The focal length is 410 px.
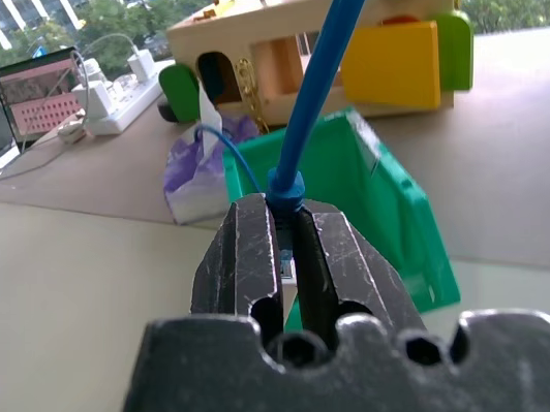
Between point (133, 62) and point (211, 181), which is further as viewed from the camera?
point (133, 62)

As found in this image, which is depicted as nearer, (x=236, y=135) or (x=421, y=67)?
(x=421, y=67)

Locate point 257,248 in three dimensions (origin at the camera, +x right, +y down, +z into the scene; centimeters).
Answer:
(-0.3, 0.8, 7.7)

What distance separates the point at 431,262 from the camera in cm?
24.1

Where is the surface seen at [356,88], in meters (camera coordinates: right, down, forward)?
(0.086, -0.127, 0.445)

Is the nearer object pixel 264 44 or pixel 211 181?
pixel 211 181

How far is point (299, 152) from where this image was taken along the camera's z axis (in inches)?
3.40

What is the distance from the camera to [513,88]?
1.482 feet

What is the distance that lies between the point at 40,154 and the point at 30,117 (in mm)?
570

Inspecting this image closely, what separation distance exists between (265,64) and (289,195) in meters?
0.43

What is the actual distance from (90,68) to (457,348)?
80.0cm

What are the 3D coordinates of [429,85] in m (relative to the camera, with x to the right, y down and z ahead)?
(0.148, -0.117, 0.401)

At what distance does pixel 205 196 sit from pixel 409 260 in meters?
0.19

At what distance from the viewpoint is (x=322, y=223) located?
0.09 m

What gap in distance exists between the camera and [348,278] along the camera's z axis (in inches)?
2.84

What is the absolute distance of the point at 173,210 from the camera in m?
0.40

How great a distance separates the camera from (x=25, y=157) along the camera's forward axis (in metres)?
0.73

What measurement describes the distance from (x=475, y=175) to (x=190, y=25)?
353 mm

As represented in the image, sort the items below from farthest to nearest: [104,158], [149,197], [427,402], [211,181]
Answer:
[104,158] → [149,197] → [211,181] → [427,402]

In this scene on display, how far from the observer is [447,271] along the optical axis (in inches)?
9.56

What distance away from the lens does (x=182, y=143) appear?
1.523 feet

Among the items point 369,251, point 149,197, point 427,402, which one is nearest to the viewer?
point 427,402

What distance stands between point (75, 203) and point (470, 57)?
1.595 ft
